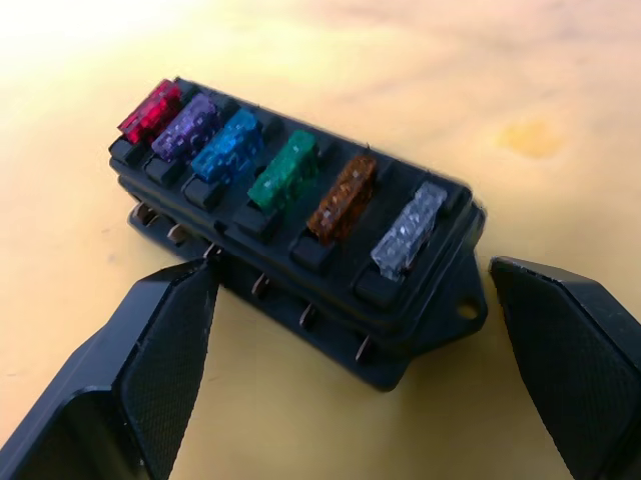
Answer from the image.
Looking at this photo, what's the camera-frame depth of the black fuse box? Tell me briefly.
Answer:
Somewhere near 8.6 centimeters.
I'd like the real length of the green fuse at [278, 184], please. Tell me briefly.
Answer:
Roughly 2.1 centimeters.
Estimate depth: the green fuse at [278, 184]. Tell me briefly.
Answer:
Looks like 9.7 centimeters.
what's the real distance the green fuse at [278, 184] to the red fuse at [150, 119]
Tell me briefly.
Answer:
Straight line: 5.4 centimeters.
